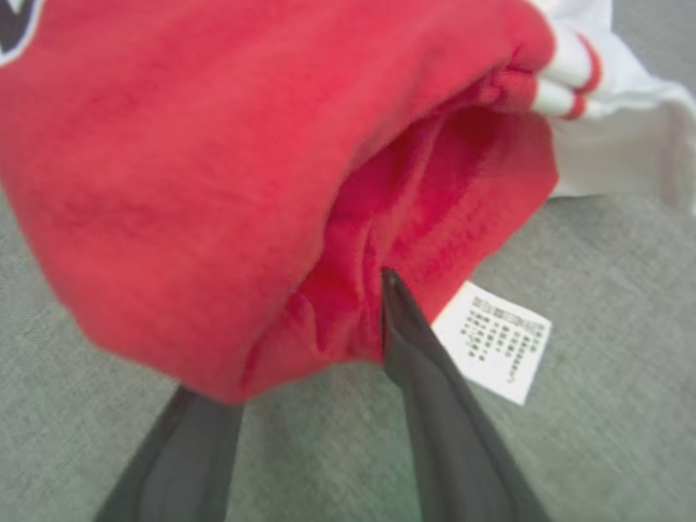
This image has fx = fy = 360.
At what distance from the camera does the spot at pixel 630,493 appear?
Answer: The spot at pixel 630,493 sits about 101 mm away.
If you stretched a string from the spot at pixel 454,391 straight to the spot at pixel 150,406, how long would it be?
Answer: My estimate is 85 mm.
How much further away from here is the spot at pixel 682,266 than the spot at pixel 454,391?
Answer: Around 61 mm, I think.
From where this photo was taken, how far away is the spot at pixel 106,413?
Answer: About 98 mm from the camera.
